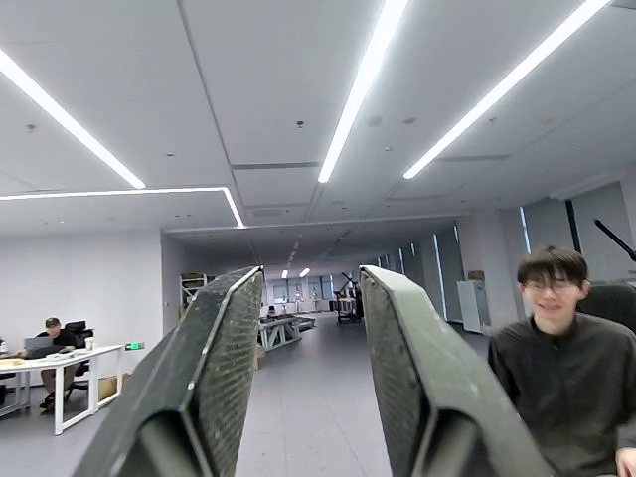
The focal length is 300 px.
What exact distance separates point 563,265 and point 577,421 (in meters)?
0.48

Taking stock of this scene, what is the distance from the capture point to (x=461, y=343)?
66 mm

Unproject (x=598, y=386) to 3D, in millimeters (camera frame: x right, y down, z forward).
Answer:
(858, 385, 901)

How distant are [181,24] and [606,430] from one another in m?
2.66

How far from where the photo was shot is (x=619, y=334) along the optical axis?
912 millimetres

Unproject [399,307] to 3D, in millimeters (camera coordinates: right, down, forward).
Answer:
(19, 11, 68)

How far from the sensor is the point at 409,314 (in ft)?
0.22

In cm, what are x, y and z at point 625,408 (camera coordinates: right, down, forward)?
(93.2, 45.1, 88.2)

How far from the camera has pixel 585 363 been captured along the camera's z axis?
3.018ft

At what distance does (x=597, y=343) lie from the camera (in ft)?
3.02

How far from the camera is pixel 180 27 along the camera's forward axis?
178.9 centimetres

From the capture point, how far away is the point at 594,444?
0.89 m

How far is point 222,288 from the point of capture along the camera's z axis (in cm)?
7.8

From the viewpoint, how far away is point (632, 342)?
900 mm
